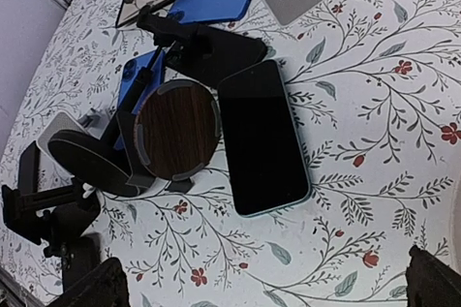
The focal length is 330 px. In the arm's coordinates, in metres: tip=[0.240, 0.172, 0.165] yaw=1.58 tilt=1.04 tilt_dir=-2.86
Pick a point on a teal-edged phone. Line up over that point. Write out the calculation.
Teal-edged phone: pixel (261, 134)
Going straight down, the gripper lands at: (359, 276)
Offset right in the picture ≈ -0.071 m
Offset up in the picture ≈ 0.130 m
Picture right, in the arm's axes = (cos(yaw), sin(yaw)) = (cos(1.58), sin(1.58)) = (-0.009, 1.000)
Picture up, in the arm's axes = (-sin(yaw), cos(yaw)) = (-1.000, -0.009)
Move = offset right · picture right + offset up · picture up = -0.071 · (-0.009, 1.000) + 0.130 · (-1.000, -0.009) = (-0.129, -0.072) m
Goal = tip + move = (0.240, 0.172) + (-0.129, -0.072) = (0.111, 0.100) m
Length of the move = √((-0.129)² + (-0.072)²) = 0.148 m
Lined up to begin with (within 0.02 m)? 0.148 ≥ 0.02, so no
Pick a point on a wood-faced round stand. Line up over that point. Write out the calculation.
Wood-faced round stand: pixel (176, 130)
Going straight down, the gripper lands at: (359, 276)
Offset right in the picture ≈ -0.136 m
Offset up in the picture ≈ 0.130 m
Picture right, in the arm's axes = (cos(yaw), sin(yaw)) = (cos(1.58), sin(1.58)) = (-0.009, 1.000)
Picture up, in the arm's axes = (-sin(yaw), cos(yaw)) = (-1.000, -0.009)
Move = offset right · picture right + offset up · picture up = -0.136 · (-0.009, 1.000) + 0.130 · (-1.000, -0.009) = (-0.129, -0.137) m
Goal = tip + move = (0.240, 0.172) + (-0.129, -0.137) = (0.111, 0.035) m
Length of the move = √((-0.129)² + (-0.137)²) = 0.188 m
Lined up to begin with (within 0.02 m)? 0.188 ≥ 0.02, so no
